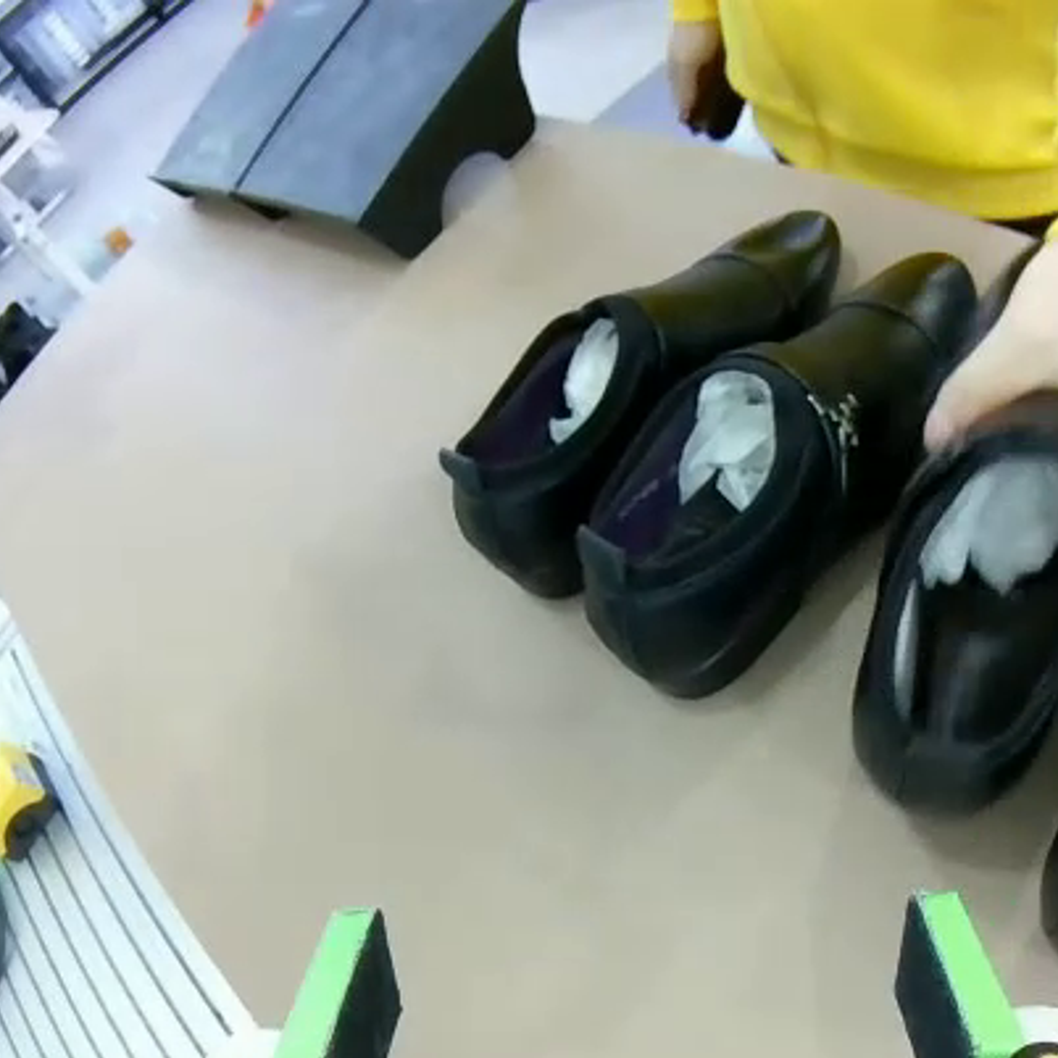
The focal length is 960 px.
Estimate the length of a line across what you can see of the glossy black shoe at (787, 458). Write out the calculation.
Real size ≈ 10.3 cm
Edge pixels: (695, 374), (864, 528)
Apparent size = √((864 - 695)² + (528 - 374)²) = 229 px
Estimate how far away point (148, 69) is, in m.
4.284
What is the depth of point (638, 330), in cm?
41.8
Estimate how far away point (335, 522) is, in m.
0.570
